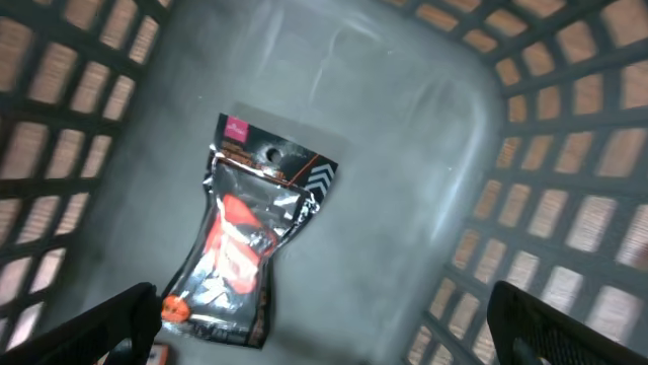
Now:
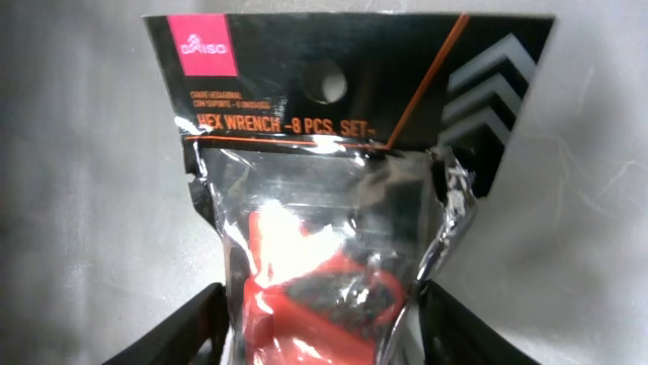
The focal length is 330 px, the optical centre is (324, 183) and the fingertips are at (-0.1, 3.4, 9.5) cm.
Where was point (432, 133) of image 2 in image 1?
[303, 184]
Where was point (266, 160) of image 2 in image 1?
[239, 175]
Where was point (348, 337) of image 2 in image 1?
[251, 251]
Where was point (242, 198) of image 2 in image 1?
[224, 186]
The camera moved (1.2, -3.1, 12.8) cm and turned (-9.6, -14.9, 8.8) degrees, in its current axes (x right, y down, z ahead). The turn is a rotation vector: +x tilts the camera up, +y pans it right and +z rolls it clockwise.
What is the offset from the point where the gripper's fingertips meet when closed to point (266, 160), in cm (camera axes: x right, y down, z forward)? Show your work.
Same point in image 1: (239, 175)
Lens distortion: small
Corrected for the turn = (239, 175) rotated by (9.6, 14.9, -8.8) degrees = (321, 126)
Disparity in x = 321 - 266 = 55 px
Pixels from centre = 321 - 324 = -3 px
Depth = (focal length * move right - pixels from centre * move ahead) / disparity = (330 * 1.2 - (-3) * 12.8) / 55 = (396 - (-38.4)) / 55 = 434.4 / 55 = 7.9 cm
Right of the camera = (x - centre x) * depth / focal length = (266 - 324) * 7.9 / 330 = -1.4 cm
Down from the camera = (y - centre y) * depth / focal length = (160 - 183) * 7.9 / 330 = -0.6 cm
Offset = (right, down, depth) - fingertips = (-1.4, -0.6, 7.9) - (-0.1, 3.4, 9.5) = (-1.3, -4.0, -1.6) cm
If I closed now, would that point be between the fingertips? no
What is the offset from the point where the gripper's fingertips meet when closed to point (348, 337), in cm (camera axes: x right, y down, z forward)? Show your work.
Same point in image 1: (251, 251)
Lens distortion: small
Corrected for the turn = (251, 251) rotated by (9.6, 14.9, -8.8) degrees = (345, 197)
Disparity in y = 197 - 337 = -140 px
Pixels from centre = 197 - 183 = 14 px
Depth = (focal length * move down - pixels from centre * move ahead) / disparity = (330 * (-3.1) - 14 * 12.8) / (-140) = (-1023 - 179.2) / (-140) = -1202.2 / (-140) = 8.6 cm
Right of the camera = (x - centre x) * depth / focal length = (348 - 324) * 8.6 / 330 = 0.6 cm
Down from the camera = (y - centre y) * depth / focal length = (337 - 183) * 8.6 / 330 = 4.0 cm
Offset = (right, down, depth) - fingertips = (0.6, 4.0, 8.6) - (-0.1, 3.4, 9.5) = (0.7, 0.6, -0.9) cm
If I closed now, would that point be between the fingertips? yes
